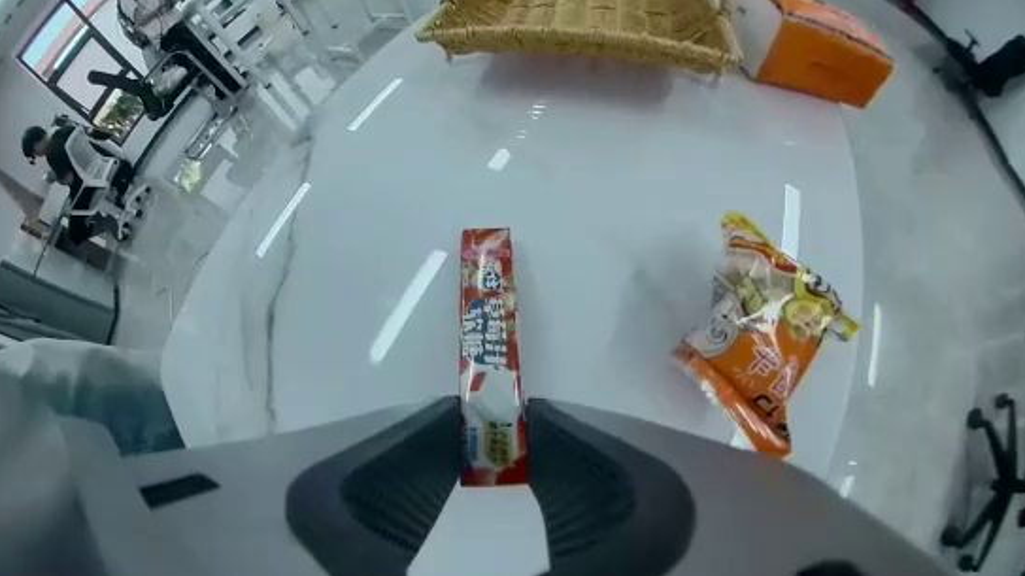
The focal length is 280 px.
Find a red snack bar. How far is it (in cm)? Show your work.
Position in the image: (489, 316)
Opposite edges: (459, 358), (520, 355)
Apparent size = sqrt((520 - 459)^2 + (358 - 355)^2) = 61 px
True size: about 2.4 cm
Depth = focal length * true size / apparent size = 280 * 2.4 / 61 = 11.0 cm
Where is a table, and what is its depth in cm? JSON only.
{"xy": [608, 165], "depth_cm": 16.7}
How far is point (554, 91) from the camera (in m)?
0.200
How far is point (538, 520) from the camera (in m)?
0.107
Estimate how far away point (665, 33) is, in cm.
17.9
